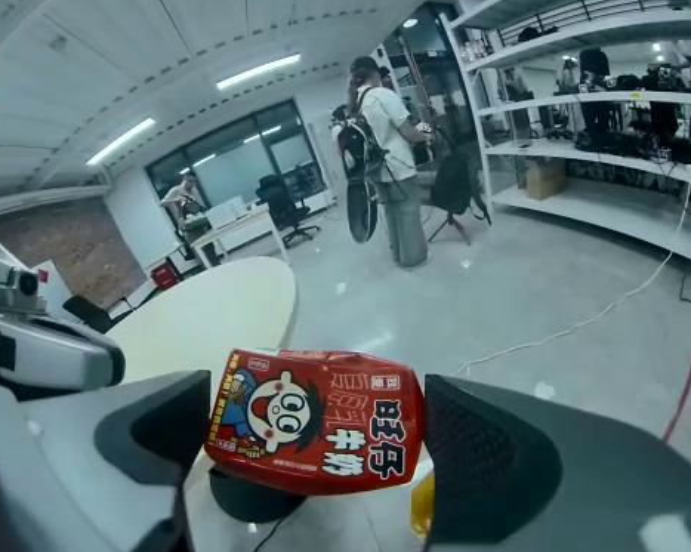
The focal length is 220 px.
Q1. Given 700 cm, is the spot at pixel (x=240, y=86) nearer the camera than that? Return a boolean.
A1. true

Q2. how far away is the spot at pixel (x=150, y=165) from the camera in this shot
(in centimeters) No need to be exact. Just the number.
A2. 357

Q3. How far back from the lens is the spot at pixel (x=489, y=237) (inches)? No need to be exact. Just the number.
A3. 70

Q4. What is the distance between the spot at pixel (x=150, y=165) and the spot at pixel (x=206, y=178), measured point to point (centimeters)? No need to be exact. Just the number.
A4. 141

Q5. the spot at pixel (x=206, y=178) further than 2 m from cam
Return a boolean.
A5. true

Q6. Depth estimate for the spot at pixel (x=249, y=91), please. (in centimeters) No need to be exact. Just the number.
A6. 344

